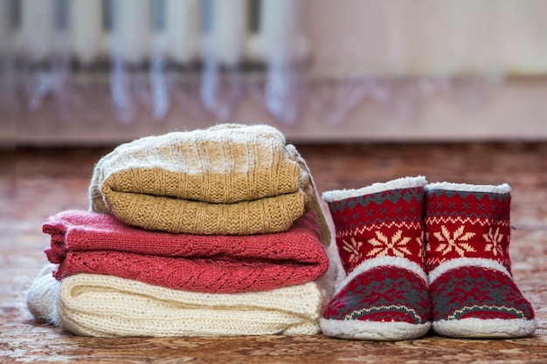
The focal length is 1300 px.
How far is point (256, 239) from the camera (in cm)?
139.8
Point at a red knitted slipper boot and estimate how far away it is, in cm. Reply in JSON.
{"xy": [379, 262], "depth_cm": 141.2}
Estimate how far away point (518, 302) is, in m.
1.362
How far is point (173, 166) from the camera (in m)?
1.406
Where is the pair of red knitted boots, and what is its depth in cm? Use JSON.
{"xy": [424, 262], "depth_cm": 144.0}
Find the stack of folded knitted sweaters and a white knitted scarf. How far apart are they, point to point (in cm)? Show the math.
Stack of folded knitted sweaters: at (190, 242), depth ~ 139.4 cm
White knitted scarf: at (171, 309), depth ~ 140.4 cm
Difference across the image ~ 7.6 cm
Depth difference = 140.4 - 139.4 = 1.0 cm
Distance = sqrt(difference across the image**2 + depth difference**2) = sqrt(7.6**2 + 1.0**2) = 7.7 cm
